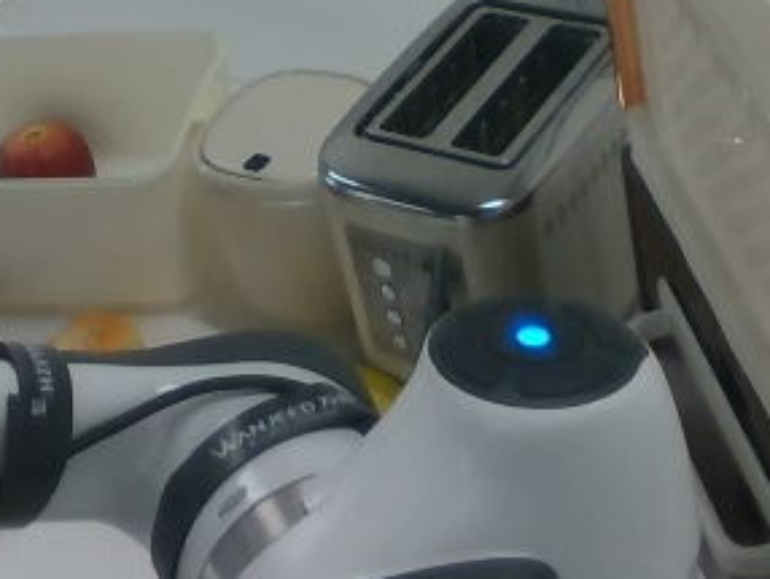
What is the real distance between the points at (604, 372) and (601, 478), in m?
0.032
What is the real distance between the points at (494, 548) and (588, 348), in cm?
7.0
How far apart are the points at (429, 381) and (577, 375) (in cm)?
4.8
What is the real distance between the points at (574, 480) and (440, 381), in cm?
5.1
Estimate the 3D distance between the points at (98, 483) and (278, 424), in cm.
7.2
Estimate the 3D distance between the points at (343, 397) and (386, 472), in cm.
8.2
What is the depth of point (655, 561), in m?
0.530
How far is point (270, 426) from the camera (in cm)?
57.3
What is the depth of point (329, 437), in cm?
56.7
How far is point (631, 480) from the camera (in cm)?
51.6
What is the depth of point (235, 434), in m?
0.574
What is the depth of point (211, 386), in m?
0.597
